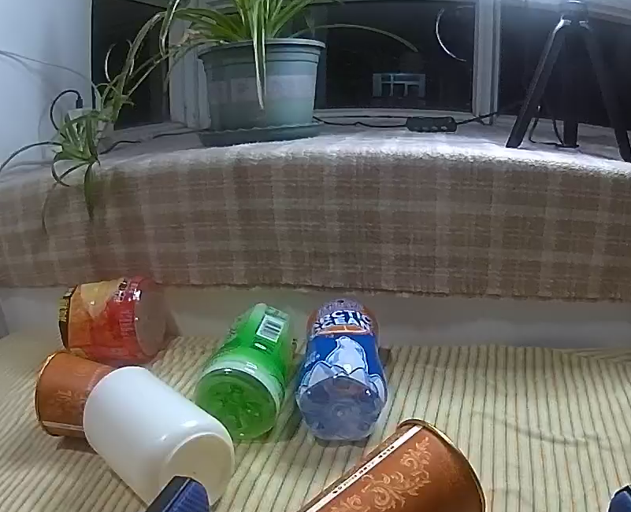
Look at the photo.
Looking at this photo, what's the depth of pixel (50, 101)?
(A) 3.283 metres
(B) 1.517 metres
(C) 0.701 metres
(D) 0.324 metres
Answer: (C) 0.701 metres
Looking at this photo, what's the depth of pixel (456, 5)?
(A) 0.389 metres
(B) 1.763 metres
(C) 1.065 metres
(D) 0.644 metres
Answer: (C) 1.065 metres
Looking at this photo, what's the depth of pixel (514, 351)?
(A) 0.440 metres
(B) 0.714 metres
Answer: (A) 0.440 metres
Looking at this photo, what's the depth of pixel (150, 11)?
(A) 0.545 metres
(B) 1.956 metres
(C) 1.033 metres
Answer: (C) 1.033 metres
